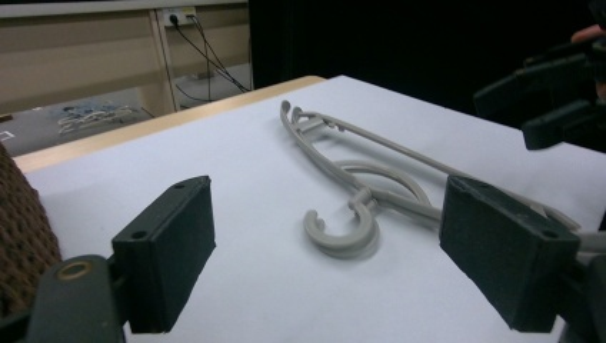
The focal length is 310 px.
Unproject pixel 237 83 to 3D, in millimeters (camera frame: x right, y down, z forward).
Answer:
(-371, -500, 1759)

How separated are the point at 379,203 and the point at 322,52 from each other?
1.129 metres

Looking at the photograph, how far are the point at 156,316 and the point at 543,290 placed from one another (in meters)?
0.086

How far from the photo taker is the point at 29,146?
158.0 centimetres

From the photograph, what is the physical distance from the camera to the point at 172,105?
1627 millimetres

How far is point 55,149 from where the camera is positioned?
452mm

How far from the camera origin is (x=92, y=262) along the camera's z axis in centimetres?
6.4

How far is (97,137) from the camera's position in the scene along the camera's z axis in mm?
487

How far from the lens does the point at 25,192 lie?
0.248 metres

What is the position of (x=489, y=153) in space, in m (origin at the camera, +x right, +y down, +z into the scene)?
(0.268, -0.026, 0.445)

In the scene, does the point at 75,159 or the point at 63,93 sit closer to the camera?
the point at 75,159

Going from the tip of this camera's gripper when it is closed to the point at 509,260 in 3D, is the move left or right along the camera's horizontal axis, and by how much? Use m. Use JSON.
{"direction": "right", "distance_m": 0.038}

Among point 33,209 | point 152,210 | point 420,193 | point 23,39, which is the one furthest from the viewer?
point 23,39

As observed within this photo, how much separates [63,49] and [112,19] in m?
0.223

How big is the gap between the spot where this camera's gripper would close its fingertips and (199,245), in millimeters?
48

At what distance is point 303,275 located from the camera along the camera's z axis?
0.867 feet

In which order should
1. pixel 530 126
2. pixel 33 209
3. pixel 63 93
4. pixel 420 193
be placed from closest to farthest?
pixel 530 126, pixel 33 209, pixel 420 193, pixel 63 93

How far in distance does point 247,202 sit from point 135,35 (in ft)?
4.540

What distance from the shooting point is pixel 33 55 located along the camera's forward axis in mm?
1174

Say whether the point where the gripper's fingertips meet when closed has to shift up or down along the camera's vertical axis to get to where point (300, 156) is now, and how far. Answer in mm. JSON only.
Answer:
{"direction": "up", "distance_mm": 28}

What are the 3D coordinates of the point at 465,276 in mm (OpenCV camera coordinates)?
(141, 91, 268)

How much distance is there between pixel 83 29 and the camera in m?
1.233

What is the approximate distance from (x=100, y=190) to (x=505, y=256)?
38.9 cm

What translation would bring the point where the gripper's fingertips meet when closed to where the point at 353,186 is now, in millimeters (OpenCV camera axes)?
(48, 9, 240)

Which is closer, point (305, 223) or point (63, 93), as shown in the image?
point (305, 223)

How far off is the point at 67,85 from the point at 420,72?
4.603ft

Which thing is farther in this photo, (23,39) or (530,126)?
(23,39)
